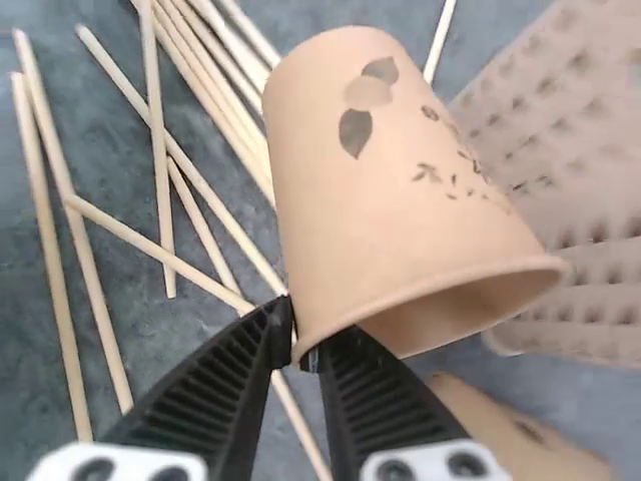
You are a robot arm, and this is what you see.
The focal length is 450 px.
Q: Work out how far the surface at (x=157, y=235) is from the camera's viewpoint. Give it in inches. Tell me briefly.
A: Looks like 9.3 in.
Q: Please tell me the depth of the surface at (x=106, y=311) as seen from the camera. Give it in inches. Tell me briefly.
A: About 8.7 in.
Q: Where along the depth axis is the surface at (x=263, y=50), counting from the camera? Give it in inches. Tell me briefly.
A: That's 10.5 in.
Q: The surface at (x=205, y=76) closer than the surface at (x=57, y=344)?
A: No
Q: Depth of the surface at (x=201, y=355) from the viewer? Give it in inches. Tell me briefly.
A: The depth is 4.0 in.
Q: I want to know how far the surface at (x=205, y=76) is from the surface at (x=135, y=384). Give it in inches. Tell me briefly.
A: I'd say 6.5 in.
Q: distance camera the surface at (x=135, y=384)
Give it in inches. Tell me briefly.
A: Around 8.6 in.
